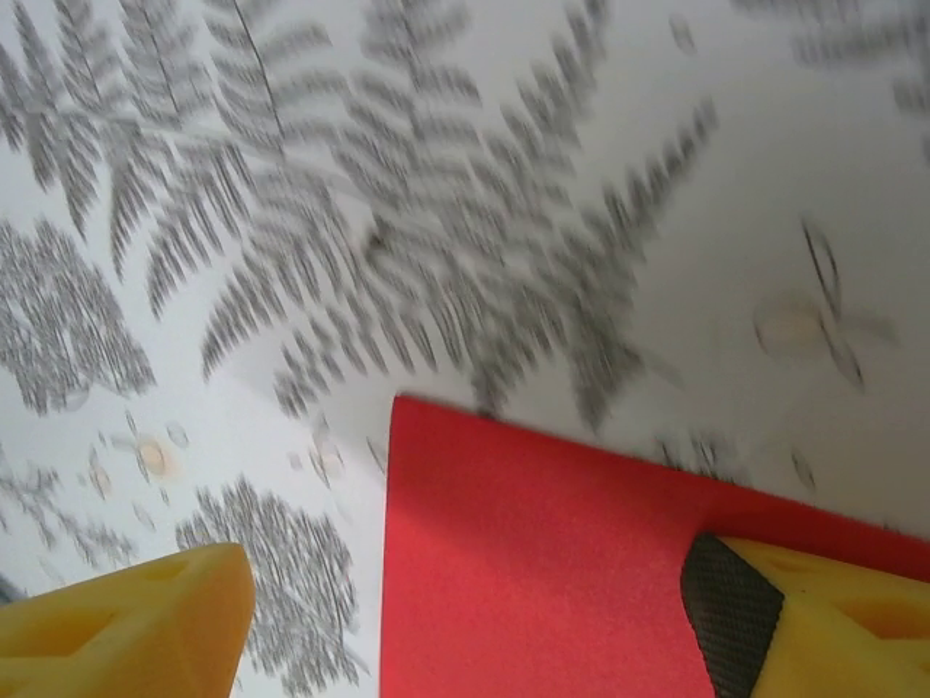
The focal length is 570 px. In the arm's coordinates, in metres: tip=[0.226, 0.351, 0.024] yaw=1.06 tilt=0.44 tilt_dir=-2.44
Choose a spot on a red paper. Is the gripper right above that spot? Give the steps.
Red paper: pixel (534, 546)
Spot straight below the gripper: (503, 523)
Offset right in the picture ≈ 0.006 m
Offset up in the picture ≈ -0.003 m
Picture right, in the arm's axes = (cos(yaw), sin(yaw)) = (cos(1.06), sin(1.06)) = (0.489, 0.872)
Picture up, in the arm's axes = (-sin(yaw), cos(yaw)) = (-0.872, 0.489)
Move = offset right × picture right + offset up × picture up = 0.006 × (0.489, 0.872) + (-0.003) × (-0.872, 0.489) = (0.006, 0.004) m
New position = tip + move = (0.226, 0.351) + (0.006, 0.004) = (0.232, 0.355) m
Length of the move = √(0.006² + 0.004²) = 0.007 m
Lined up (within 0.02 m)? 0.007 < 0.02, so yes
